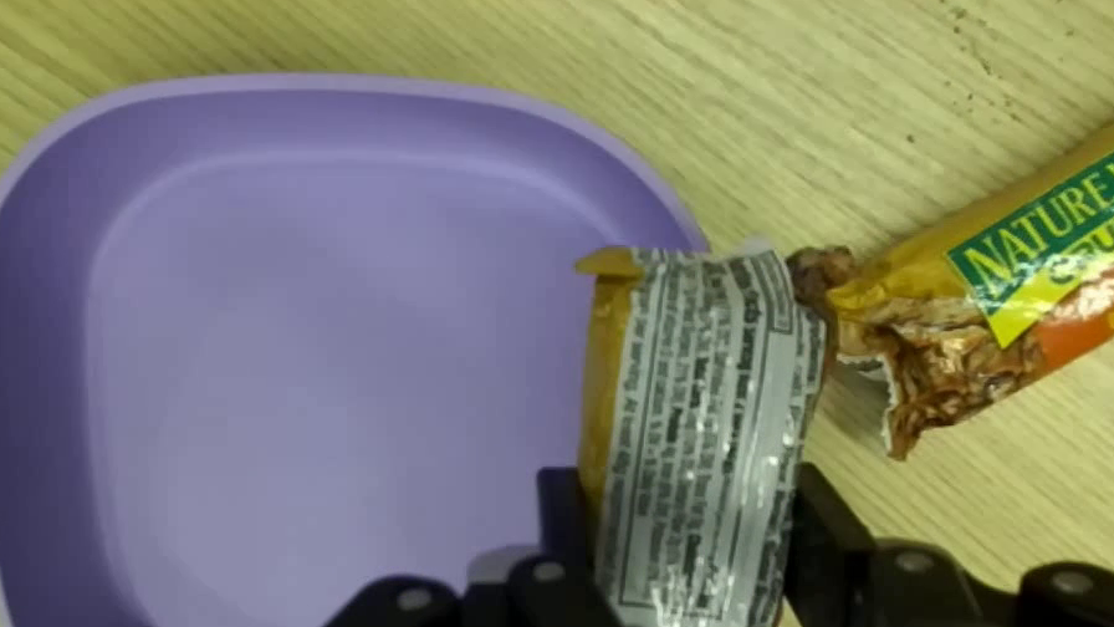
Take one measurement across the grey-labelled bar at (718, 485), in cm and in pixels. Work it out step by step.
True span ≈ 3.6 cm
Endpoints: (581, 486), (795, 485)
Apparent span = √((795 − 581)² + (486 − 485)²) = 214 px
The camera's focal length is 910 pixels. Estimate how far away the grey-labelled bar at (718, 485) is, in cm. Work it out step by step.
Depth = focal length × true span ÷ apparent span = 910 × 3.6 ÷ 214 = 15.3 cm
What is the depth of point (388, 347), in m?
0.239
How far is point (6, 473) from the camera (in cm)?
23.1
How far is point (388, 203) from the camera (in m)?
0.230
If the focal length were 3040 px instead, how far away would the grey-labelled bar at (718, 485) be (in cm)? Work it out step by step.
Depth = focal length × true span ÷ apparent span = 3040 × 3.6 ÷ 214 = 51.1 cm
